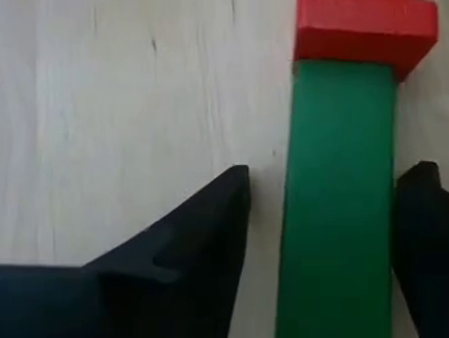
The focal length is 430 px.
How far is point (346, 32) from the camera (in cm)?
8.4
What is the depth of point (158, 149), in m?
0.106
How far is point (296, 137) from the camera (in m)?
0.089
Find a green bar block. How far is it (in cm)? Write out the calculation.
Position in the image: (334, 296)
Endpoints: (285, 203), (389, 209)
Apparent size = √((389 − 285)² + (209 − 203)²) = 104 px
Physical size ≈ 2.1 cm
Distance = focal length × physical size / apparent size = 430 × 2.1 / 104 = 8.7 cm
